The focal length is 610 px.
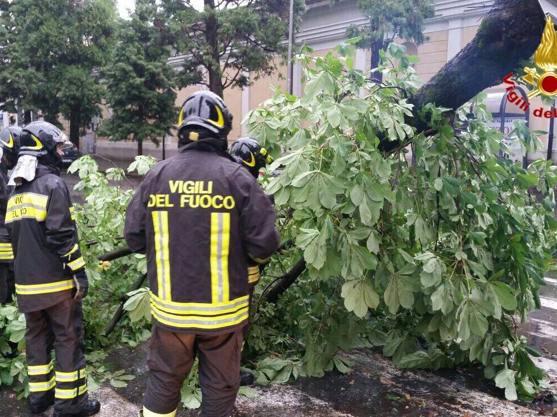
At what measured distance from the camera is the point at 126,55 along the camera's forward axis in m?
25.3

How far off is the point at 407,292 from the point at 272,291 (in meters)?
1.27

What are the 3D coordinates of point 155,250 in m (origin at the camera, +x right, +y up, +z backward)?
(-0.63, -0.22, -3.06)

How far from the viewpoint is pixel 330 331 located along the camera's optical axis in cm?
457

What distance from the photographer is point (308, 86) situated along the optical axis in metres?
3.95

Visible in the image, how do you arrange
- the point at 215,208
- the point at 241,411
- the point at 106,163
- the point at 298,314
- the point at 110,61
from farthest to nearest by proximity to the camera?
the point at 106,163 → the point at 110,61 → the point at 298,314 → the point at 241,411 → the point at 215,208

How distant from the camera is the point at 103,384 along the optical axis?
14.4ft

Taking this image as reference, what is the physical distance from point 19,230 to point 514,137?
3752 millimetres

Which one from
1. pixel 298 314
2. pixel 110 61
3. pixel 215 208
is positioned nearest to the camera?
pixel 215 208

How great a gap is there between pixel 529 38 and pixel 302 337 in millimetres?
2700

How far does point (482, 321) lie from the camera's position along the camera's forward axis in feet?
12.7

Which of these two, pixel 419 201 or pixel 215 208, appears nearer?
pixel 215 208

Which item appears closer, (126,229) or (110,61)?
(126,229)

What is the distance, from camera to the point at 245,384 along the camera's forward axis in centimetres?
446

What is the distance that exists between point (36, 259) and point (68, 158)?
24.8 metres

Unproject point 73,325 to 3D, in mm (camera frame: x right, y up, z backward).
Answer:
(-1347, -769, -3908)

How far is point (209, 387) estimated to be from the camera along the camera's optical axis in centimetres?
304

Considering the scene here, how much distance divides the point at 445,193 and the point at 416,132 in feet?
2.18

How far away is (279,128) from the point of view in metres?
4.70

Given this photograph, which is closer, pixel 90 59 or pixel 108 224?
pixel 108 224

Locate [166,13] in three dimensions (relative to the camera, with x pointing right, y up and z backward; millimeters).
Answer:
(-4655, 8127, -24896)

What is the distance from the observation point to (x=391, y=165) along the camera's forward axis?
174 inches

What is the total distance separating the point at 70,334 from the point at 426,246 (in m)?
2.55
